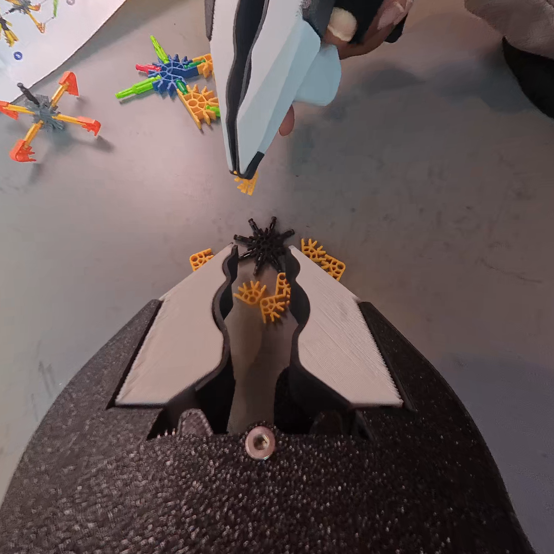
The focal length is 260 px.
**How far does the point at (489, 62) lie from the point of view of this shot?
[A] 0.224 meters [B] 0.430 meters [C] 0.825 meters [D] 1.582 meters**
A

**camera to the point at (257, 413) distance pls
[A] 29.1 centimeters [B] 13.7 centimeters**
B

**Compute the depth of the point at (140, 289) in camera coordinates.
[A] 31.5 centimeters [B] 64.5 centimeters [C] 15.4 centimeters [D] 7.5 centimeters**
C

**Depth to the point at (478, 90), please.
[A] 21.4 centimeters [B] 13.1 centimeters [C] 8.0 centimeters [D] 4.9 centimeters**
A

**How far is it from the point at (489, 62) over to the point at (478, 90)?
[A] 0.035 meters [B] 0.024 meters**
A

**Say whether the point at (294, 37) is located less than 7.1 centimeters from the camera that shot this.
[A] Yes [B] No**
B

